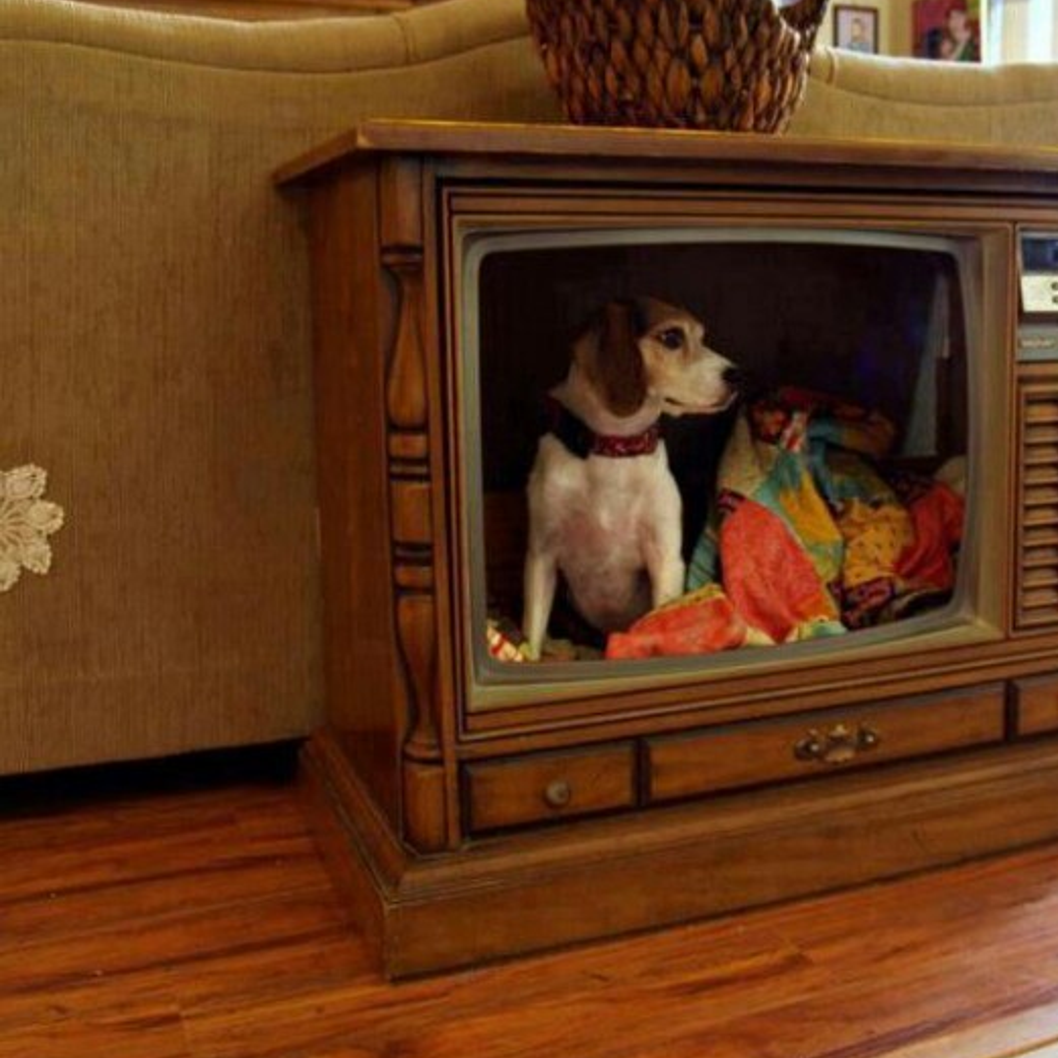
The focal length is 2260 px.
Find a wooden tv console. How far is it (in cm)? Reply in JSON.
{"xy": [734, 740], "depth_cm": 250.6}
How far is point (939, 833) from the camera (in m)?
2.57
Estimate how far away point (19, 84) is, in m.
2.54
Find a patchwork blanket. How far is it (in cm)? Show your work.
Position in the image: (807, 535)
Edges: (612, 656), (941, 482)
Size in pixels = sqrt((941 - 612)^2 + (656 - 482)^2) = 372 px
True size: about 45.0 cm
Distance = focal length * true size / size in pixels = 2260 * 45.0 / 372 = 273.4 cm
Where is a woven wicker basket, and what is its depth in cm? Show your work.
Position in the image: (675, 39)
Edges: (533, 31), (809, 43)
Size in pixels = sqrt((809 - 533)^2 + (43 - 31)^2) = 276 px
True size: about 30.3 cm
Distance = focal length * true size / size in pixels = 2260 * 30.3 / 276 = 248.1 cm
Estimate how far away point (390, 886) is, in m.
2.38
